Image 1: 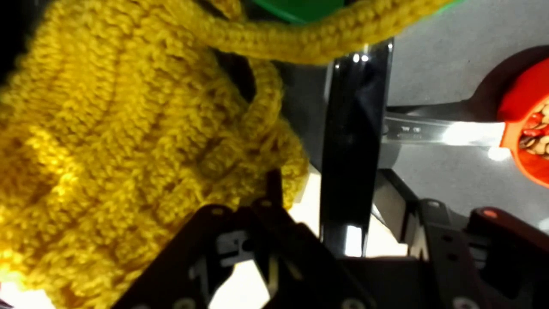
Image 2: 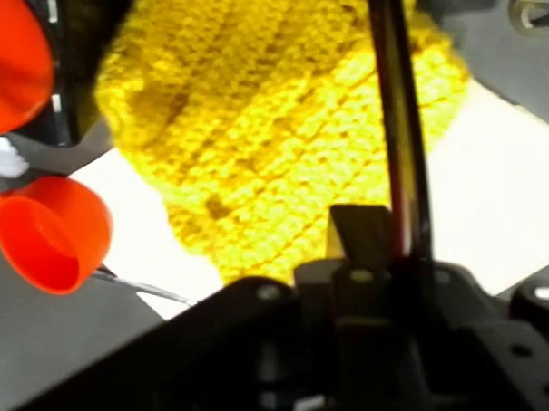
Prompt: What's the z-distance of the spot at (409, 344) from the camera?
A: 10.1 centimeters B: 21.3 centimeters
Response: A

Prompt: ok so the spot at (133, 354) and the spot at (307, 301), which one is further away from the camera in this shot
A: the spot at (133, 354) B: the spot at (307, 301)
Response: B

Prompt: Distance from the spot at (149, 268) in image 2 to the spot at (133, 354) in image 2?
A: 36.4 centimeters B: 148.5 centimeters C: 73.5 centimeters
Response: A

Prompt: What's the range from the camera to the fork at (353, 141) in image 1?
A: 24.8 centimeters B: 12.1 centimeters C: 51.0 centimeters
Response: B

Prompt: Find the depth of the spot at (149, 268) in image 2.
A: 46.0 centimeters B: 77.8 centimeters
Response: A

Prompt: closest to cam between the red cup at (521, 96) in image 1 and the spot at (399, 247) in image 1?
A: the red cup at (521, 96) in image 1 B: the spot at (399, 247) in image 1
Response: A

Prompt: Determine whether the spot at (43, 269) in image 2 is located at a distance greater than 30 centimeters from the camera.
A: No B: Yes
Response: B

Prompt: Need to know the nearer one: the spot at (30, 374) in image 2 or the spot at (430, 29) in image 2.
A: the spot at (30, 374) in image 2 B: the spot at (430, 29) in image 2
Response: B

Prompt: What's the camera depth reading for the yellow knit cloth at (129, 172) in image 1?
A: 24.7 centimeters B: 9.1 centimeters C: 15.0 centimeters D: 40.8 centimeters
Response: C

